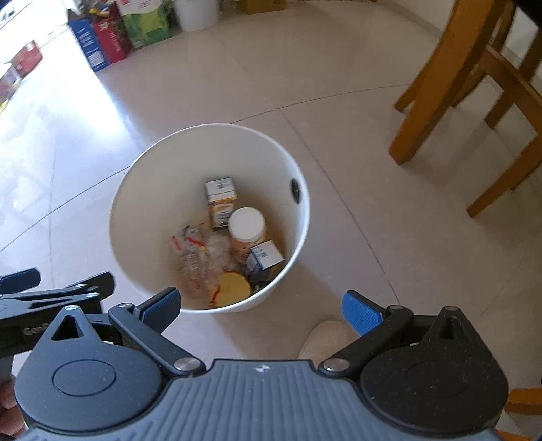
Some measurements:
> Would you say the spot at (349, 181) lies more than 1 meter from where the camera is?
No.
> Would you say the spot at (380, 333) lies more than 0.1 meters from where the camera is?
No.
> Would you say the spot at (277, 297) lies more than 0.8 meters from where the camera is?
No.
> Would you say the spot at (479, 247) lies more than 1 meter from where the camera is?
No.
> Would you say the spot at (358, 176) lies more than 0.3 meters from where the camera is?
Yes.
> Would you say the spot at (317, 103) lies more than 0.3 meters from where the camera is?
Yes.
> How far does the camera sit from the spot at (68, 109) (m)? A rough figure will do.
About 0.74 meters.
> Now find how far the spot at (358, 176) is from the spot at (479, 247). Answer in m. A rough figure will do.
About 0.41 meters.
